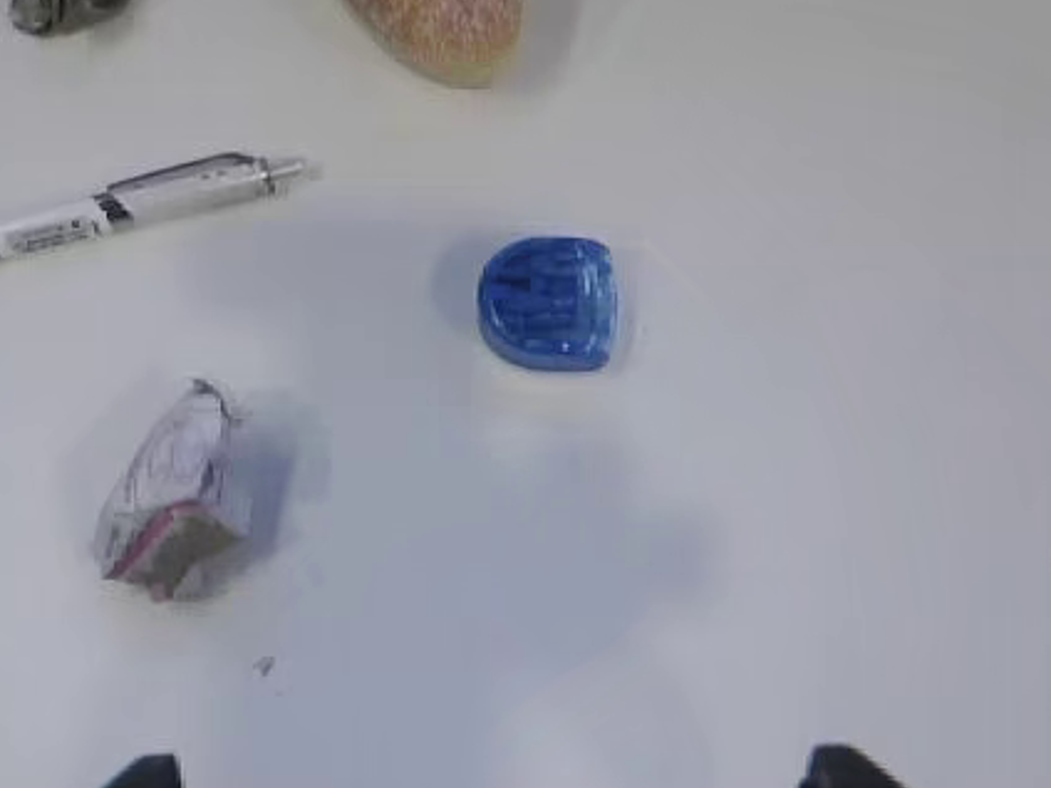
Input: narrower than 19 mm, the blue sharpener? (Y/N)
Output: N.
Input: What distance is the blue sharpener from the camera at (mm)? Just the number.
Output: 344
